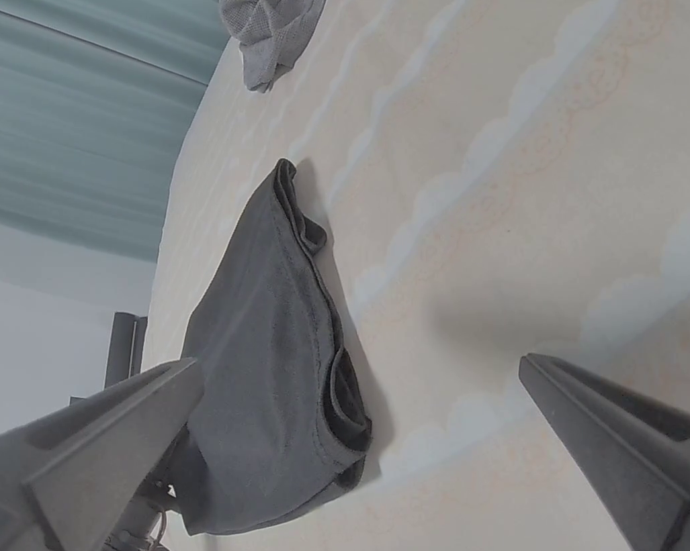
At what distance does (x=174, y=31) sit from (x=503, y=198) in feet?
5.60

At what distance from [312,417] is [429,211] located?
107 mm

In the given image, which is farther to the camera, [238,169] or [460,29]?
[238,169]

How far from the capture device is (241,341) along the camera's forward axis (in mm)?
234

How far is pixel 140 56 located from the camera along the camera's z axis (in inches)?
49.76

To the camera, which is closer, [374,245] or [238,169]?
[374,245]

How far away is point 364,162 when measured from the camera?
0.19m

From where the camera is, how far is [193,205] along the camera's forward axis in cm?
66.9

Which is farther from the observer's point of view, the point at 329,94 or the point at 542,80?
the point at 329,94

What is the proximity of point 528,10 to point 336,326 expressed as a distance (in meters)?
0.17

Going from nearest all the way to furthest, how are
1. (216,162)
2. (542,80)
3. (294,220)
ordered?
1. (542,80)
2. (294,220)
3. (216,162)

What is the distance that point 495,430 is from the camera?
0.346ft

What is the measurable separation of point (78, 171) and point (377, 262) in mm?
2311

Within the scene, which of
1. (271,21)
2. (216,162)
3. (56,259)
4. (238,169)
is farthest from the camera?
(56,259)

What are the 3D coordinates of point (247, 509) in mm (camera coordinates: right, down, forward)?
(-60, 148, 202)

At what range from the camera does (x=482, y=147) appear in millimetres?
121

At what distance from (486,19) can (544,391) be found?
0.482 feet

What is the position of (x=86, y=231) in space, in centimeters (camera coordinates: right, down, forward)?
(-184.5, -22.9, 214.9)

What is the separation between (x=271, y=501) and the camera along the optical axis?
7.13 inches

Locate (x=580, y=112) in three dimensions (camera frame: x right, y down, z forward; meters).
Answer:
(0.075, -0.048, 0.088)

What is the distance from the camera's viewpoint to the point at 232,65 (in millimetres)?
755

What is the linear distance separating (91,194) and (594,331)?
8.262 ft

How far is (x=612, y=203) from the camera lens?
8.1cm
